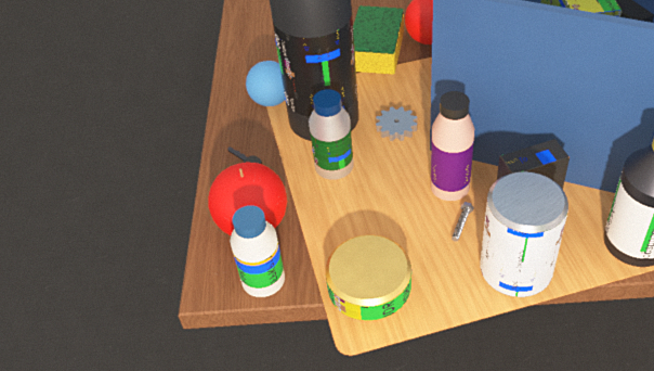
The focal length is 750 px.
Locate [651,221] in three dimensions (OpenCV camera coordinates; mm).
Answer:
(309, 35, 696)

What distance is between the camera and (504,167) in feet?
2.50

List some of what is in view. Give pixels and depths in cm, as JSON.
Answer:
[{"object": "bottle", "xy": [330, 136], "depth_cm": 81.4}, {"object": "sponge", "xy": [378, 38], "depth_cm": 97.2}]

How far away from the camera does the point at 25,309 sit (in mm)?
1882

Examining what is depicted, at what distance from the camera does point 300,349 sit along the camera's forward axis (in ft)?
5.70

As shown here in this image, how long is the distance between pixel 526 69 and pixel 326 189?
26.1cm

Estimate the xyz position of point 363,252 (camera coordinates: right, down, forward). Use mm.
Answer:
(36, 66, 748)

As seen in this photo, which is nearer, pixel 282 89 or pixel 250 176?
pixel 250 176

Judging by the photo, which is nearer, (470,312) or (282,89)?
(470,312)

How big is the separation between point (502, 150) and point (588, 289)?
7.25 inches

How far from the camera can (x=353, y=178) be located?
864 millimetres

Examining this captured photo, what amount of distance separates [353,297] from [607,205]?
309 millimetres

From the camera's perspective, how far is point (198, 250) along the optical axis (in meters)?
0.81

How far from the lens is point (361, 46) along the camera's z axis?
0.96 m

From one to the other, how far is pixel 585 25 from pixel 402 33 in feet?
1.22

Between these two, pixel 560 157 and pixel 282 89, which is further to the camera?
pixel 282 89

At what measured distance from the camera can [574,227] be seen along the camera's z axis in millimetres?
789

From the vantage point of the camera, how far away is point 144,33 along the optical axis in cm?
262.1
